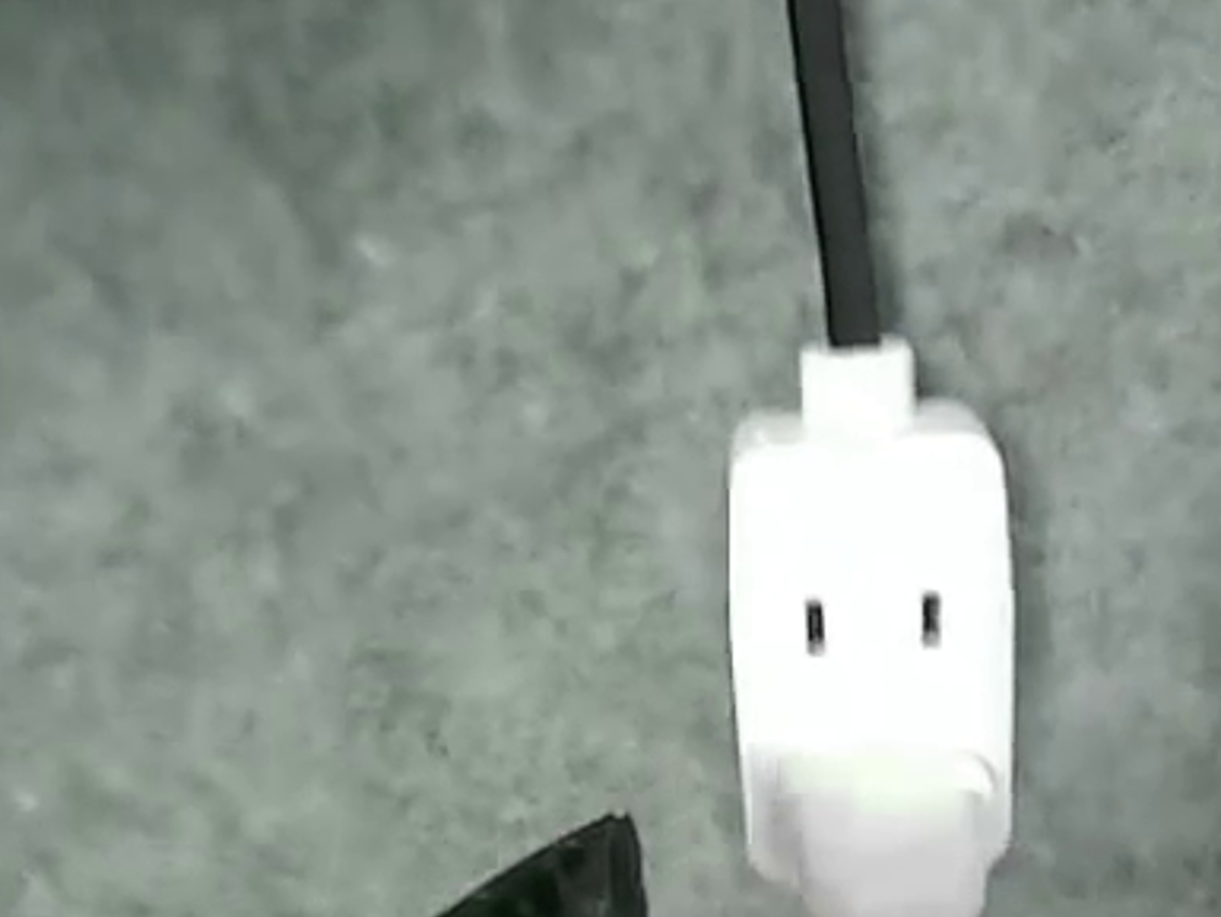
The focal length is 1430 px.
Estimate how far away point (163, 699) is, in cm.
17.0
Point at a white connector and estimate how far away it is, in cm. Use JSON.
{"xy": [867, 496], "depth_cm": 14.3}
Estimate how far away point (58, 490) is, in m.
0.159
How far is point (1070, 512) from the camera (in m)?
0.163
